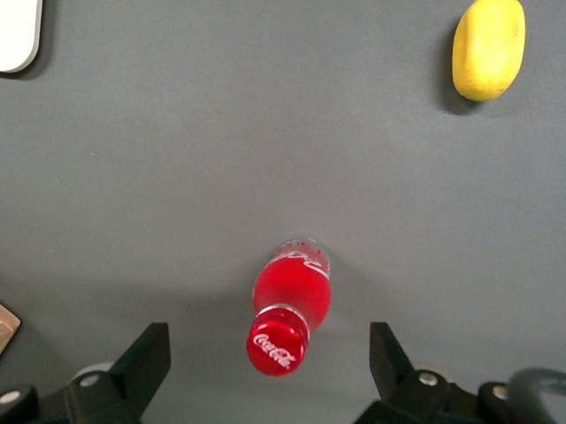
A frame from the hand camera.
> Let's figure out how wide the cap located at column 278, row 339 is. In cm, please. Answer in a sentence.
The cap located at column 278, row 339 is roughly 2.6 centimetres across.
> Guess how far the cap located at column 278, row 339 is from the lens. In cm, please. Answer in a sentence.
Seen from the camera, the cap located at column 278, row 339 lies at a depth of 14.6 centimetres.
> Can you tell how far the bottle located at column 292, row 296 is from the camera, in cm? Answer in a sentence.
The bottle located at column 292, row 296 is at a depth of 18.1 centimetres.
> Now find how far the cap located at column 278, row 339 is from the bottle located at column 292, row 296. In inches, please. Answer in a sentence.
In the real scene, the bottle located at column 292, row 296 and the cap located at column 278, row 339 are separated by 1.4 inches, point to point.
